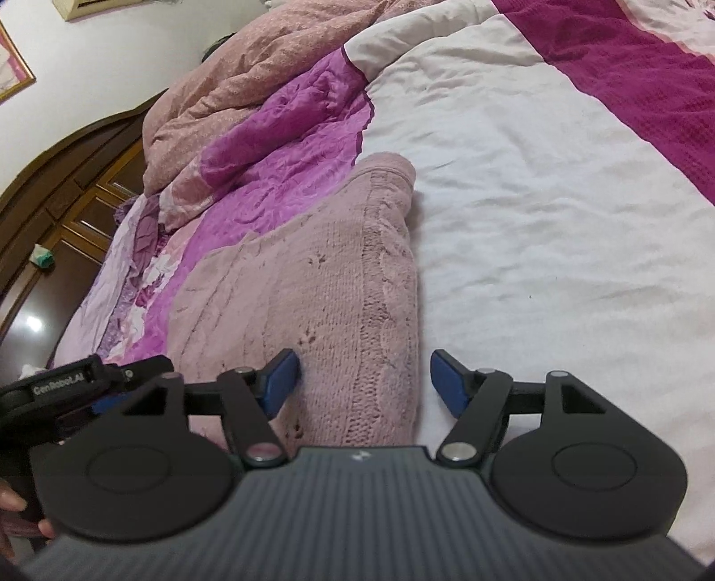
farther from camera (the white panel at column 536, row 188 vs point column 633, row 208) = white panel at column 536, row 188
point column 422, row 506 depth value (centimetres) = 4
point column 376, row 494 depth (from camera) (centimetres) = 5
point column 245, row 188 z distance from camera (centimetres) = 59
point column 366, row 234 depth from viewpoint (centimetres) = 19
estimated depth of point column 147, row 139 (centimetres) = 90
